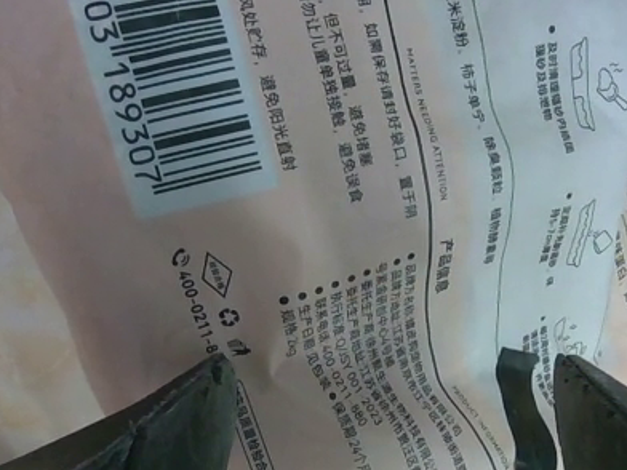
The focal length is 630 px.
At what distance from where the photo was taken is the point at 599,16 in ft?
0.534

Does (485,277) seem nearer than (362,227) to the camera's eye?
No

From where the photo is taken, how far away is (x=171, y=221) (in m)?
0.143

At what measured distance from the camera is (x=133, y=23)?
137 mm

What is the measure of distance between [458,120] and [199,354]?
0.084 meters

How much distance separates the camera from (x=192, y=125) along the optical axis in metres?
0.139

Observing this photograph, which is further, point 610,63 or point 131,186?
point 610,63

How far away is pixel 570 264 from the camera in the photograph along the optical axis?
0.604ft

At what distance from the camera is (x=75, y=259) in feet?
0.486

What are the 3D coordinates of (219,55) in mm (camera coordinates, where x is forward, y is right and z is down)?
(139, -19, -38)

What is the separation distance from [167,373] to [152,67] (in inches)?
2.71

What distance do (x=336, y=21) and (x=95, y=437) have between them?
0.322 feet

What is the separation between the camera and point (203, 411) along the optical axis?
0.125 metres

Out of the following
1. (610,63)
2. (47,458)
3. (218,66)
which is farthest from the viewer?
(610,63)

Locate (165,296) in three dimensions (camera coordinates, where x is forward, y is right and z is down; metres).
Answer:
(0.147, -0.033, 0.014)

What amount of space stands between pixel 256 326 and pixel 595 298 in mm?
117

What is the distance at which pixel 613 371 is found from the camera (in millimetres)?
219

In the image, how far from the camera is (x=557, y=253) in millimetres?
180

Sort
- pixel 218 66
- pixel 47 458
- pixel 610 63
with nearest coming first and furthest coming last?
pixel 47 458, pixel 218 66, pixel 610 63

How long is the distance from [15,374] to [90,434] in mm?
105

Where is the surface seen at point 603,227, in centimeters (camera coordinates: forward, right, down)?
(18.3, 8.9, -0.3)

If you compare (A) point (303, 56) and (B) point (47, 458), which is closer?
(B) point (47, 458)

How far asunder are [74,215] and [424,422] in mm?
101
